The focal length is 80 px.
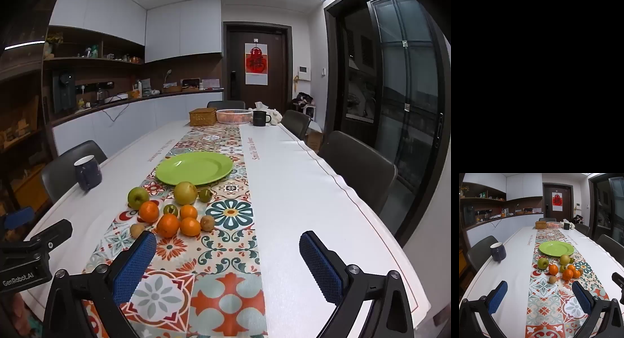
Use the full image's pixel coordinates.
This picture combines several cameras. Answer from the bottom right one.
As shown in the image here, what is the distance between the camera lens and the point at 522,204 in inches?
76.63

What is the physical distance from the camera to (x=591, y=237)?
184.4 centimetres

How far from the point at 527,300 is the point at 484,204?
79.65 inches

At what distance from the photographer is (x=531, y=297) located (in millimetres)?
216

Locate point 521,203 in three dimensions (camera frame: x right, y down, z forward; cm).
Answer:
(-60.2, -157.5, 191.8)

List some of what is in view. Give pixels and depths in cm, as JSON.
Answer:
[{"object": "counter", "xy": [511, 217], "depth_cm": 183.2}, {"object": "fruit", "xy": [567, 274], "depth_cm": 25.7}]

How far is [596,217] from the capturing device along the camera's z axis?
4.917 feet

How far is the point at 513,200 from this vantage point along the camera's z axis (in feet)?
5.523

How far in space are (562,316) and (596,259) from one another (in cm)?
38.9

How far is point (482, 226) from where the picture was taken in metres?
0.832

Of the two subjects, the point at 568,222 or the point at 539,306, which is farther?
the point at 568,222

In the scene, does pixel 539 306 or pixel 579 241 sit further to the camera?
pixel 579 241

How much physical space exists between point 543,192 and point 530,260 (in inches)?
90.24

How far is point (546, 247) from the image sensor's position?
0.501 metres

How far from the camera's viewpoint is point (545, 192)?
1898mm

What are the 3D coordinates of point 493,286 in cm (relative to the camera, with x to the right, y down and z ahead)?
(-19.0, 11.8, 24.7)

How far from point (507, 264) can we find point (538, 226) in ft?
2.721

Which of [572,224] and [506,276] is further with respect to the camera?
[572,224]
